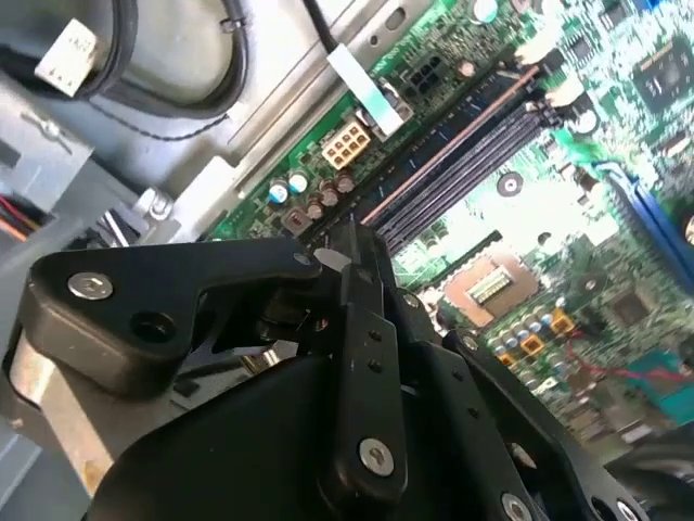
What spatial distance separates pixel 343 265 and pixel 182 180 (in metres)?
0.116

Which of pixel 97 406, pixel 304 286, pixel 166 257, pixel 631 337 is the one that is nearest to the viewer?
pixel 97 406

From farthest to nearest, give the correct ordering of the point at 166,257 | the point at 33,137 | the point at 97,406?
the point at 33,137 → the point at 166,257 → the point at 97,406

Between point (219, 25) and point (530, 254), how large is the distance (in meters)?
0.173

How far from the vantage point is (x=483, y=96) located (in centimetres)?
15.9

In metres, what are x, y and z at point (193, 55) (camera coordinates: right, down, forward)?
(-0.065, -0.087, 0.181)

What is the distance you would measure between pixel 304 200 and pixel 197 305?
0.118 metres

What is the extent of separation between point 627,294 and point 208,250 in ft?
0.728

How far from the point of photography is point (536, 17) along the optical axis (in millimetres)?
162

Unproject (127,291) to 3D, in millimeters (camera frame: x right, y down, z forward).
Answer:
(-37, 5, 72)

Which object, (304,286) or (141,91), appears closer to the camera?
(304,286)

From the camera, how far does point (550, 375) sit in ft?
0.826

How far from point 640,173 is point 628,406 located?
0.452ft

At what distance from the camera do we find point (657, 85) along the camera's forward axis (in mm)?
176

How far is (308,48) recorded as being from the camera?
7.08 inches

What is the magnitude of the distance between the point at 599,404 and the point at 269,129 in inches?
9.75

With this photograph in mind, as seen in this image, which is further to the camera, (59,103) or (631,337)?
(631,337)

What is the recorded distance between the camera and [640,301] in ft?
0.741

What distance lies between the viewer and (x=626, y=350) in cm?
24.3

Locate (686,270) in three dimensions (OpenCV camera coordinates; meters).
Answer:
(0.168, 0.005, 0.209)

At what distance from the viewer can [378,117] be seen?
160 mm

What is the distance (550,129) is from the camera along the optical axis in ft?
0.596
